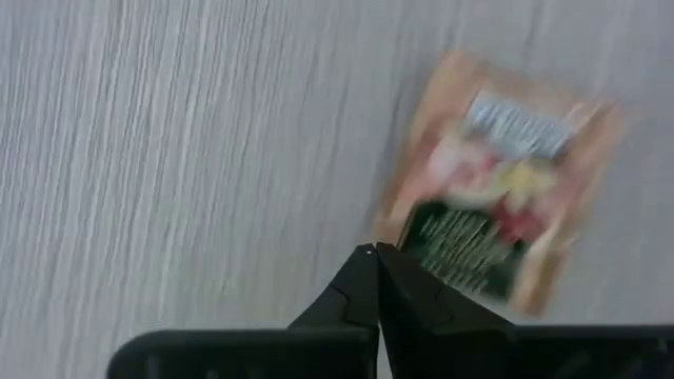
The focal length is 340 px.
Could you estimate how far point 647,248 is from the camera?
0.377 ft

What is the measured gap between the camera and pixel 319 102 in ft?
0.417

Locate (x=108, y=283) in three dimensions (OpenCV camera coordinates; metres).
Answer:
(-0.094, 0.037, 0.138)

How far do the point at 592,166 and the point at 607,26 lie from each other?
0.049m

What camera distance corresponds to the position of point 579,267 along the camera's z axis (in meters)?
0.118

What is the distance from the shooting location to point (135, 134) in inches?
5.39

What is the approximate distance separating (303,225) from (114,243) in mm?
79

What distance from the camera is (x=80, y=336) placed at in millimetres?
140

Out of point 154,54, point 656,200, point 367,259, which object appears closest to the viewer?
point 367,259

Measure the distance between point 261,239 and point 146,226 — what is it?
48 mm

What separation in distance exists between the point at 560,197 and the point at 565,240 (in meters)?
0.015

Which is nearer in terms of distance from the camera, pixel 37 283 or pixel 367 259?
pixel 367 259

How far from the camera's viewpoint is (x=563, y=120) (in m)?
0.114

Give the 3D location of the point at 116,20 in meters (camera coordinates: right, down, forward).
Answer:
(-0.091, -0.071, 0.138)

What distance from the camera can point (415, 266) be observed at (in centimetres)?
8.6

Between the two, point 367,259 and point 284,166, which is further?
point 284,166

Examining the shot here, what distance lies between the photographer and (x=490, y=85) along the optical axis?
11.6 centimetres

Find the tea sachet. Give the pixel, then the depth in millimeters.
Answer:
[495,180], 115 millimeters
